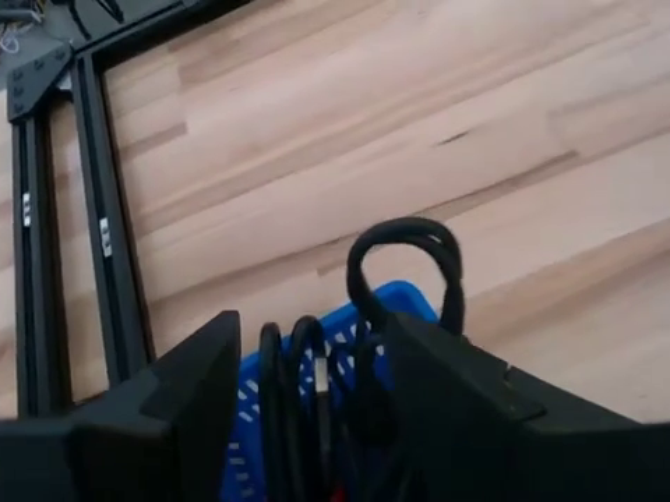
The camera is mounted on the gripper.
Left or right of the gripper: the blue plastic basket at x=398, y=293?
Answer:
right
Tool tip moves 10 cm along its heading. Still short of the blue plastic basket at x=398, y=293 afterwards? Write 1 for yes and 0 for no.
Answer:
0
